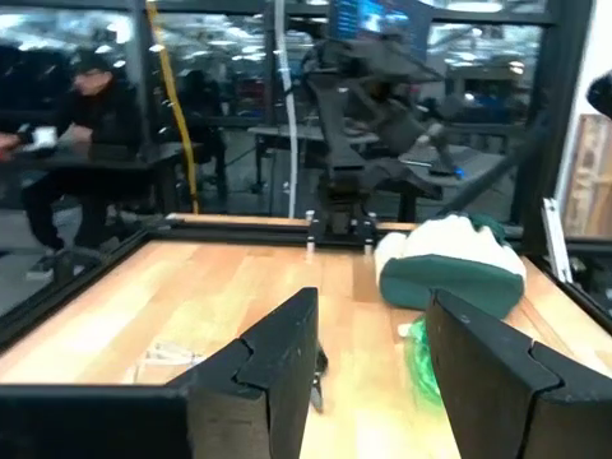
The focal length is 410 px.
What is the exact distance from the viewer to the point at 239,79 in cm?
324.9

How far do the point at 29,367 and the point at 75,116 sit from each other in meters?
2.256

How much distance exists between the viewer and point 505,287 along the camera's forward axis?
0.495 metres

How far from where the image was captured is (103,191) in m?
2.333

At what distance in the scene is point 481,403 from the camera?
0.236 feet

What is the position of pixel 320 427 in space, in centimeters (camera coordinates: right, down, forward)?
(1.3, 17.6, 36.3)

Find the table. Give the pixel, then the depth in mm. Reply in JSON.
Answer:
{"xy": [112, 158], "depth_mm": 2087}

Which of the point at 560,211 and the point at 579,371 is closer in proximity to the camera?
the point at 579,371

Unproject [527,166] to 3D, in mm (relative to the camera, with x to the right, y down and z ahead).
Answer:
(403, -115, 725)

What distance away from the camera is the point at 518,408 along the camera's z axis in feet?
0.197

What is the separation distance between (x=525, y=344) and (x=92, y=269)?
0.676m

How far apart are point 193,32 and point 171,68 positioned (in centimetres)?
31.4

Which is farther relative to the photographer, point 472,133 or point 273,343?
point 472,133

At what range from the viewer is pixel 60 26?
3358mm

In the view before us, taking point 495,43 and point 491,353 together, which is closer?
point 491,353

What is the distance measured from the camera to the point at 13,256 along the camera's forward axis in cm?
293.3

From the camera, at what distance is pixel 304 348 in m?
0.079

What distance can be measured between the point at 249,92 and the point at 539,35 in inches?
89.93
